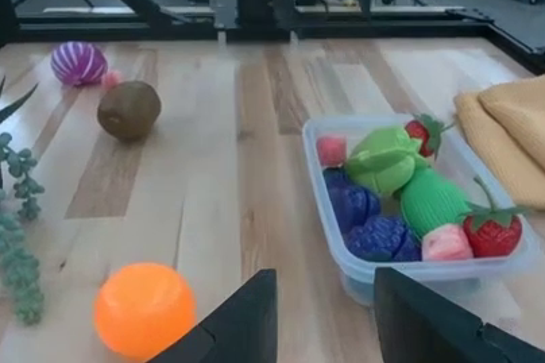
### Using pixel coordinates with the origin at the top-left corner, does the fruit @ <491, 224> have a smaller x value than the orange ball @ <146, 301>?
no

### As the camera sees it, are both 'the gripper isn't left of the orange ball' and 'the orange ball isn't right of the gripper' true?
yes

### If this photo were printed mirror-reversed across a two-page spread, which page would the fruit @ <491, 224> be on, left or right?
left

